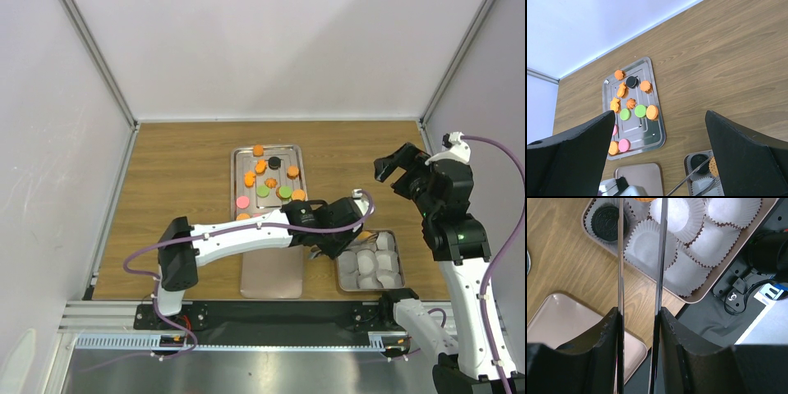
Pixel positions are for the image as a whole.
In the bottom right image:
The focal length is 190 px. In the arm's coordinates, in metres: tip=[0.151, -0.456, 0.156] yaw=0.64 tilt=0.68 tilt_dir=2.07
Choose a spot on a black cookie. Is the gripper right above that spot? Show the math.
Black cookie: at (605, 222)
Spot straight below the gripper: (630, 281)
Offset right in the picture ≈ -0.032 m
Offset up in the picture ≈ 0.085 m
Picture right, in the arm's axes = (cos(yaw), sin(yaw)) = (cos(0.64), sin(0.64)) = (0.802, 0.597)
Picture up, in the arm's axes = (-sin(yaw), cos(yaw)) = (-0.597, 0.802)
Move = offset right · picture right + offset up · picture up = -0.032 · (0.802, 0.597) + 0.085 · (-0.597, 0.802) = (-0.076, 0.049) m
Goal = tip + move = (0.151, -0.456) + (-0.076, 0.049) = (0.075, -0.407) m
Length of the move = √((-0.076)² + 0.049²) = 0.090 m
Lined up (within 0.02 m)? 0.090 ≥ 0.02, so no
